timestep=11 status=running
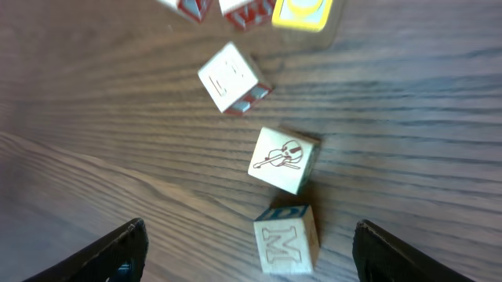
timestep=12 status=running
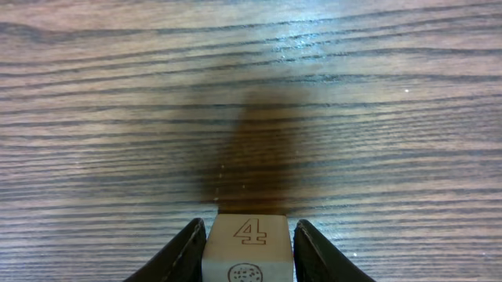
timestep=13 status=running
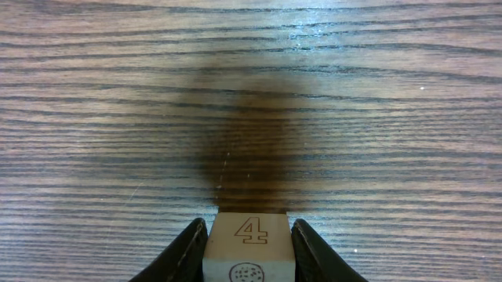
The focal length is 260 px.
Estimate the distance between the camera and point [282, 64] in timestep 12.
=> About 99 millimetres.
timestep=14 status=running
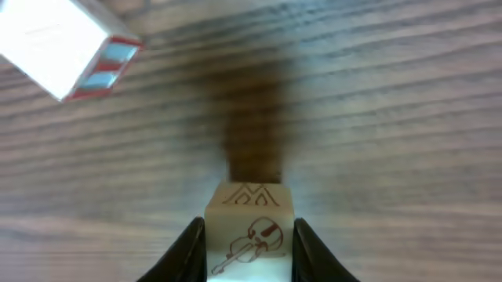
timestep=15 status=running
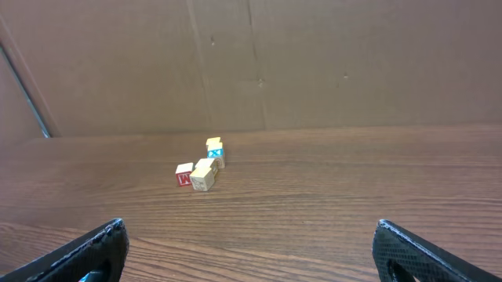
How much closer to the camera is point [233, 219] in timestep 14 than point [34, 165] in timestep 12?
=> 27 millimetres.
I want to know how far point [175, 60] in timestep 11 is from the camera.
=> About 201 millimetres.
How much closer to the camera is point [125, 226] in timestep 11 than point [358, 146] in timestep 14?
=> 35 millimetres.
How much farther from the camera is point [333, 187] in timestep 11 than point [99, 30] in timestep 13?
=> 59 millimetres.
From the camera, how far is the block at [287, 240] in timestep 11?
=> About 137 millimetres.
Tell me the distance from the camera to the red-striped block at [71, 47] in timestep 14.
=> About 81 millimetres.
